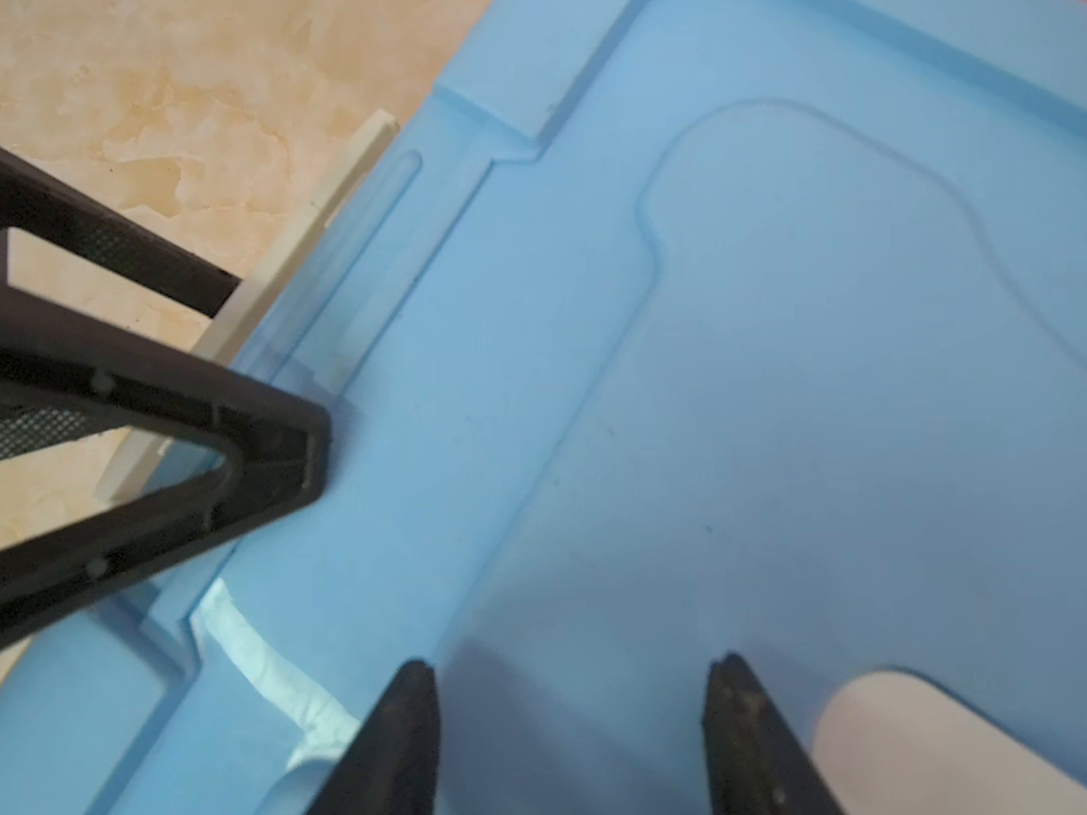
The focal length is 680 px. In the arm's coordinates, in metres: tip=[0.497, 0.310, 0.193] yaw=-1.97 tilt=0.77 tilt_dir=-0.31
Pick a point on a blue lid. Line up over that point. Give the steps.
Blue lid: pixel (846, 322)
Spot straight below the gripper: (559, 692)
Gap right in the picture ≈ 0.047 m
Gap up in the picture ≈ 0.050 m
Picture right, in the arm's axes = (cos(yaw), sin(yaw)) = (cos(-1.97), sin(-1.97)) = (-0.389, -0.921)
Picture up, in the arm's axes = (-sin(yaw), cos(yaw)) = (0.921, -0.389)
Move = gap right * picture right + gap up * picture up = 0.047 * (-0.389, -0.921) + 0.050 * (0.921, -0.389) = (0.028, -0.063) m
New position = tip + move = (0.497, 0.310) + (0.028, -0.063) = (0.525, 0.247) m
Length of the move = sqrt(0.028^2 + (-0.063)^2) = 0.069 m
Lined up already (within 0.02 m)? 0.069 >= 0.02, so no
